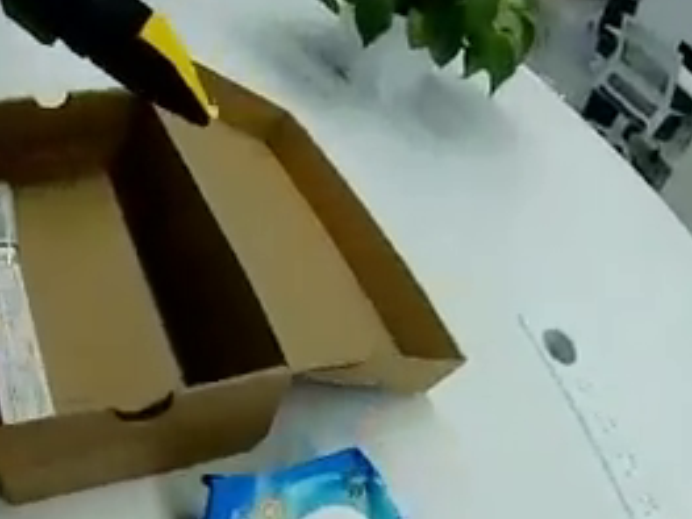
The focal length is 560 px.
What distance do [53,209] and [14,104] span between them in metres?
0.097

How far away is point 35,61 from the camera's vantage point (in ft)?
1.940

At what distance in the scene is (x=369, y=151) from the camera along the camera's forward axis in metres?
0.638

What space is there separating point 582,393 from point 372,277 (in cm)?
23.1

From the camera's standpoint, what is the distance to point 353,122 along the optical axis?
68.0cm

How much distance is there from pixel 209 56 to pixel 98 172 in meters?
0.324

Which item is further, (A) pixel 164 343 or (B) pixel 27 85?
(B) pixel 27 85

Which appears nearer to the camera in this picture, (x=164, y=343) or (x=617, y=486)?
(x=164, y=343)

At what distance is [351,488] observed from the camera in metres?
0.292

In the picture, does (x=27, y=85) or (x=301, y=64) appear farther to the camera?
(x=301, y=64)

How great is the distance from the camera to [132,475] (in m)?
0.280

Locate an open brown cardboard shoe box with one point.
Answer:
(127, 407)

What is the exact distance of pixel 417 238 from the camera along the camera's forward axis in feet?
1.790

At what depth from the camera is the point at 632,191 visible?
2.924 feet

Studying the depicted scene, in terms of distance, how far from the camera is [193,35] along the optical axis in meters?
0.755

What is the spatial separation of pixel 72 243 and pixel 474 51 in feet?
1.803

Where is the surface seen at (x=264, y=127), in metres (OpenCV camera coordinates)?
(-0.075, -0.130, 0.533)

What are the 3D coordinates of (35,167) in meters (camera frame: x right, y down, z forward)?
(-0.260, -0.087, 0.418)
